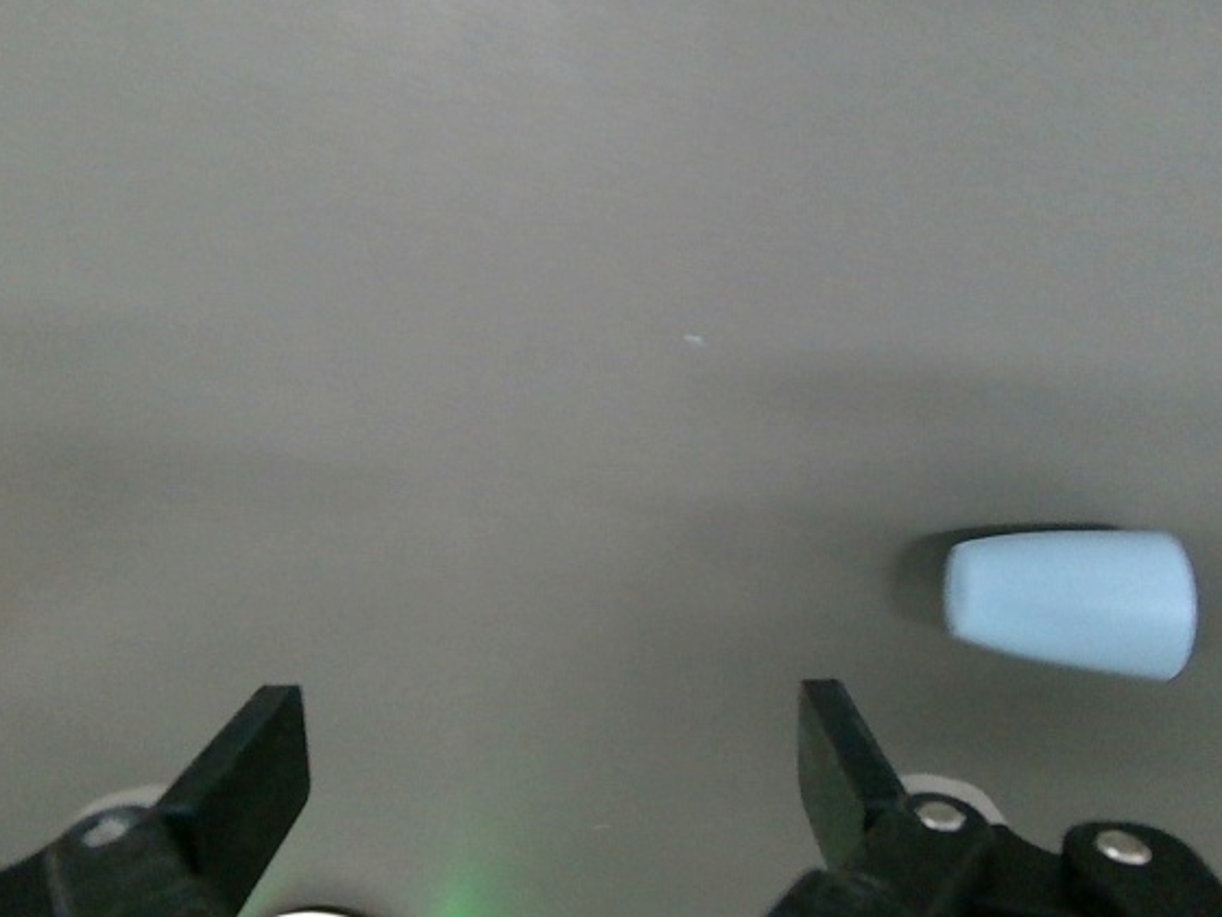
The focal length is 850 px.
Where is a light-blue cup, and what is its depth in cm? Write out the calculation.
Position in the image: (1074, 599)
Edges: (1071, 531), (1071, 664)
Apparent size = 664 - 531 = 133 px
Actual size ~ 7.2 cm
Depth = focal length * actual size / apparent size = 850 * 7.2 / 133 = 46.0 cm
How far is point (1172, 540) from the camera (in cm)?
44.7
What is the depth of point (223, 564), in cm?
55.2
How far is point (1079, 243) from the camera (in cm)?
43.9
